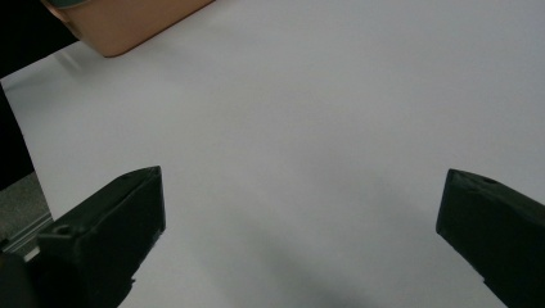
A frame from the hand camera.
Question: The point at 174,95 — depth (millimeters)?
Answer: 296 millimeters or so.

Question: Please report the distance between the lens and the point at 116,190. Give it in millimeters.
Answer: The camera is 74 millimeters from the point at 116,190.

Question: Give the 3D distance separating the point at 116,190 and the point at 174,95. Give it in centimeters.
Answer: ~24.2 centimeters

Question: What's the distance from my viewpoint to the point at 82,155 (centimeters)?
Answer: The depth is 26.7 centimeters.

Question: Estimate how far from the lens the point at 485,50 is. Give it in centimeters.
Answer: The camera is 23.2 centimeters from the point at 485,50.

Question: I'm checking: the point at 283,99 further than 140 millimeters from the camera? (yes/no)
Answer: yes

